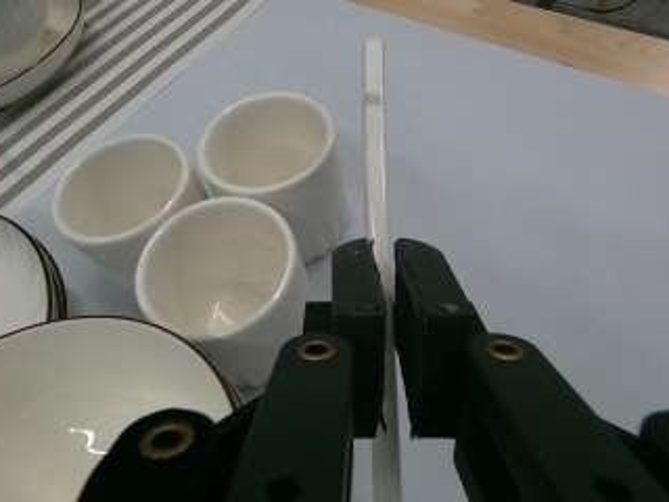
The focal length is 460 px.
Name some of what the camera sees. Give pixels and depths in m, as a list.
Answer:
- white chopstick (375, 147): 0.130 m

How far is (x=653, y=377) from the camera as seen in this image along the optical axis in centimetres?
19.7

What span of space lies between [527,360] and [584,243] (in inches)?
7.81

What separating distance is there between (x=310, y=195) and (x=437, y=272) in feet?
0.407

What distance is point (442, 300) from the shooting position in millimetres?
78

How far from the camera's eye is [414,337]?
7.9 centimetres

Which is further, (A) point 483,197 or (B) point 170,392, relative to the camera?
(A) point 483,197

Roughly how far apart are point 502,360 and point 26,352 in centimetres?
15.6

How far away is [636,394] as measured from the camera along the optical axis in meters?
0.195

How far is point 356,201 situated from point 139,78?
215 millimetres

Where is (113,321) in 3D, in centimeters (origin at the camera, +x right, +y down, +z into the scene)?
(-7.4, 2.4, 15.4)

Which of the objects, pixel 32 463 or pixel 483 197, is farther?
pixel 483 197

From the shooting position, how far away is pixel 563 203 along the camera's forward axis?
0.820ft

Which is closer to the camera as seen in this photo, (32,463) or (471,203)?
(32,463)

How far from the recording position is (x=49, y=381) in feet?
0.524

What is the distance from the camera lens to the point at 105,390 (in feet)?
0.542

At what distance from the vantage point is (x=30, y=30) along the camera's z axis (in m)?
0.338

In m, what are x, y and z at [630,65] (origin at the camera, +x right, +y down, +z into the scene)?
(0.219, -0.137, 0.329)
